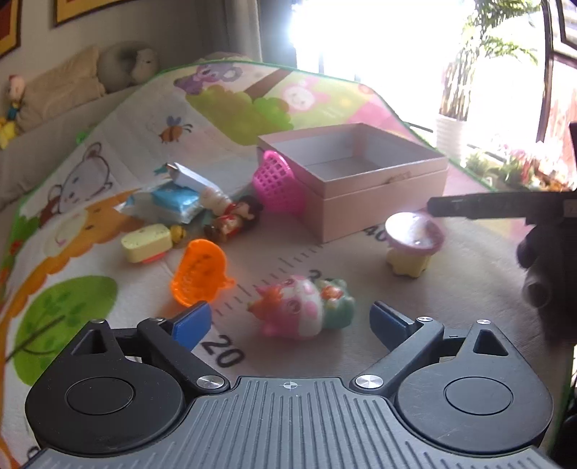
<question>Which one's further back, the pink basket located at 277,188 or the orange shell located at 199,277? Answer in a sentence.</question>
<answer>From the camera's viewpoint, the farther of the pink basket located at 277,188 and the orange shell located at 199,277 is the pink basket.</answer>
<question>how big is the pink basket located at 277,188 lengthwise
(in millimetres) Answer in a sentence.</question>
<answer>The overall length of the pink basket located at 277,188 works out to 66 mm.</answer>
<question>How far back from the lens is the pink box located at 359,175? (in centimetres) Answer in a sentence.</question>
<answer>The depth of the pink box located at 359,175 is 25.3 cm.</answer>
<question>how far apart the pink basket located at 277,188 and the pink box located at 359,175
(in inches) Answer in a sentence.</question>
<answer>The distance separating the pink basket located at 277,188 and the pink box located at 359,175 is roughly 3.3 in.</answer>
